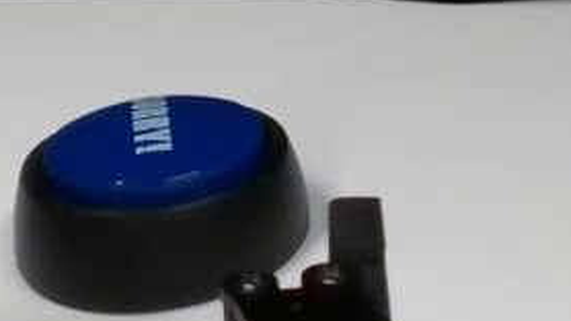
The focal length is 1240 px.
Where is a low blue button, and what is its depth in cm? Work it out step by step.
Location: (167, 151)
Opposite edges: (44, 168), (263, 137)
Apparent size = √((263 − 44)² + (168 − 137)²) = 221 px
Real size ≈ 6.2 cm
Distance = focal length × real size / apparent size = 1240 × 6.2 / 221 = 34.8 cm
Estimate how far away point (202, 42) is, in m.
0.544
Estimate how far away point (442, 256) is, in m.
0.355
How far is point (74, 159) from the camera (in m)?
0.350
